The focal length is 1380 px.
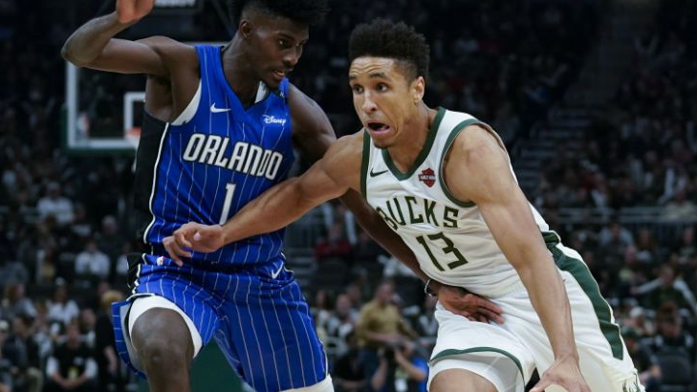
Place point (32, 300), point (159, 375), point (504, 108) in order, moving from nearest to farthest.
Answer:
point (159, 375)
point (32, 300)
point (504, 108)

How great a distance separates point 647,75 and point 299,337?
57.4 ft

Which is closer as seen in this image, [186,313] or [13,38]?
[186,313]

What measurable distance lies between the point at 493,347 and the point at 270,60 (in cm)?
148

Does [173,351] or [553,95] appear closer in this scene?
[173,351]

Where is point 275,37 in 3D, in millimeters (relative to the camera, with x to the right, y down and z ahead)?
(-296, -644, 5648)

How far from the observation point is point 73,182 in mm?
20326

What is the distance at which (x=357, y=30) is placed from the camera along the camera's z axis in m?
5.21

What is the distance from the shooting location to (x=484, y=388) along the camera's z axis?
16.7 ft

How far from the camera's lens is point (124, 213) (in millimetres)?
17856

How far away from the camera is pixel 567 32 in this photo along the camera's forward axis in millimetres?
23520

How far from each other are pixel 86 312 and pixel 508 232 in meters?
10.1

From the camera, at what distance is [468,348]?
526 centimetres

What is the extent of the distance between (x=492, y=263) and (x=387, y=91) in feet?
2.83

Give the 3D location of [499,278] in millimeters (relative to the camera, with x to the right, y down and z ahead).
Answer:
(600, 329, 5480)

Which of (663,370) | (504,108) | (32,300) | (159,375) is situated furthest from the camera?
(504,108)

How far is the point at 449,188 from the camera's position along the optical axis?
17.0 ft

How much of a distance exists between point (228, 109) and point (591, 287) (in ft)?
5.40

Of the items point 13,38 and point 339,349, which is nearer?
point 339,349

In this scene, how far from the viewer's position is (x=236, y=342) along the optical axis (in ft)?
18.9

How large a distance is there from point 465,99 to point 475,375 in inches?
661

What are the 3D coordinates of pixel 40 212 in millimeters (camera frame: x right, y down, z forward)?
(-4067, 222, 18385)

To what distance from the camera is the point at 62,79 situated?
23566mm
